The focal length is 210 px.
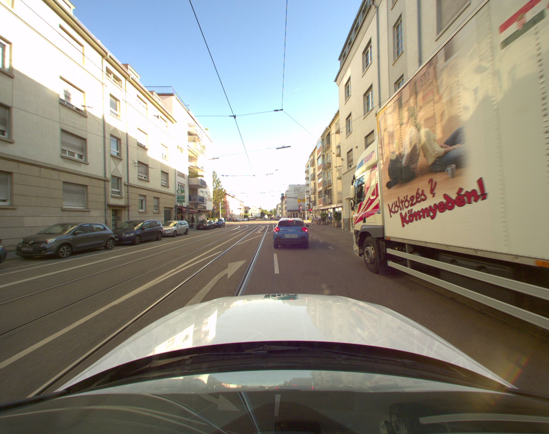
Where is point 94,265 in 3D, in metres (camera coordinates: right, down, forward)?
(-6.25, 1.67, 6.98)

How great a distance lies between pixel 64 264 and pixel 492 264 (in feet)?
38.4

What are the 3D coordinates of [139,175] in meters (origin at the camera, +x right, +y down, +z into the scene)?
(-13.84, -3.99, 20.48)

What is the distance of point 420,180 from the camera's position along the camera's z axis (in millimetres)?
3429

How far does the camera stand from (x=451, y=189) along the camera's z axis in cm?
284

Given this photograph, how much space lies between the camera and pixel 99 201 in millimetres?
15338

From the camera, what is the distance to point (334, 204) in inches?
1051

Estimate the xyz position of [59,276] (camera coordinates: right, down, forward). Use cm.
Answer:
(-611, 167, 574)

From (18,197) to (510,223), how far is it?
1784cm

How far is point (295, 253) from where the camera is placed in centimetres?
837

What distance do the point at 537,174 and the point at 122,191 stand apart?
2259cm

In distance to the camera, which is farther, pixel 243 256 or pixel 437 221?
pixel 243 256

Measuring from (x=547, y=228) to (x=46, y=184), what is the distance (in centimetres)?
1872

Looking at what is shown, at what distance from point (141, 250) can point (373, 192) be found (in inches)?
438

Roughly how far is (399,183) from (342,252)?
16.7 ft

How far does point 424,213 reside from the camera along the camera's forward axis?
11.1ft

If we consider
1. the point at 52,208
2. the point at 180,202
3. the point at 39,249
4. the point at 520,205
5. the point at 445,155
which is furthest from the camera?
the point at 180,202

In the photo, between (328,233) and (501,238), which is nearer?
(501,238)

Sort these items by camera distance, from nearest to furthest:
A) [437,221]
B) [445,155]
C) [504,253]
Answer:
[504,253] → [445,155] → [437,221]

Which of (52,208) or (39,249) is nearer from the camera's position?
(39,249)

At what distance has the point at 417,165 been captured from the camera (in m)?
3.45

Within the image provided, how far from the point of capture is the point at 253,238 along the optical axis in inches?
583

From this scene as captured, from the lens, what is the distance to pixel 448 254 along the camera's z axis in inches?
120
